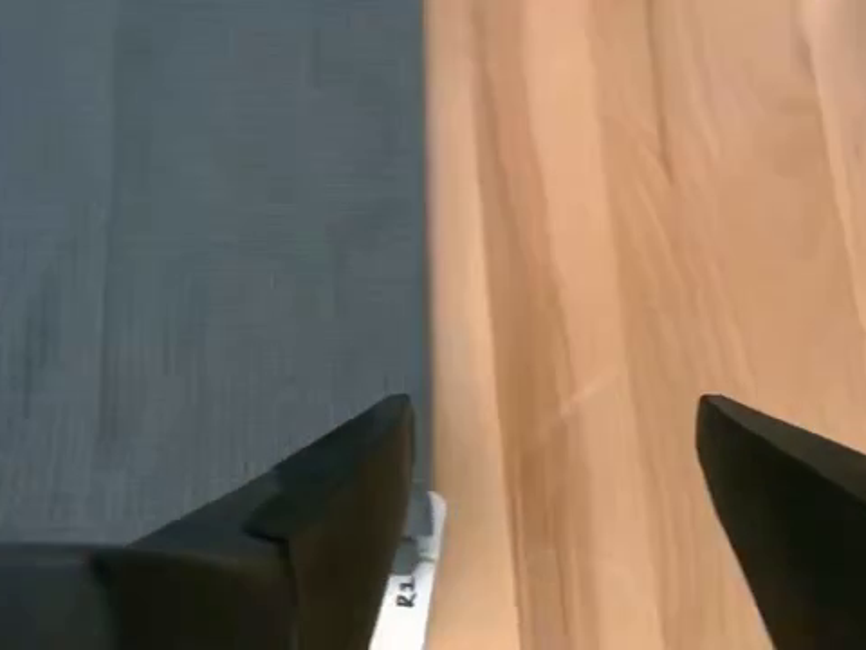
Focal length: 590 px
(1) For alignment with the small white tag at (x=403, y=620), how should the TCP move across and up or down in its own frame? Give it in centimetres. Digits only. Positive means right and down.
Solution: (-4.0, 8.7)
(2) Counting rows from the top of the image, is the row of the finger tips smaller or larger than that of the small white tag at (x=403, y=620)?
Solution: smaller
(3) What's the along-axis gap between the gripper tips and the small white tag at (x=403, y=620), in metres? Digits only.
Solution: 0.039
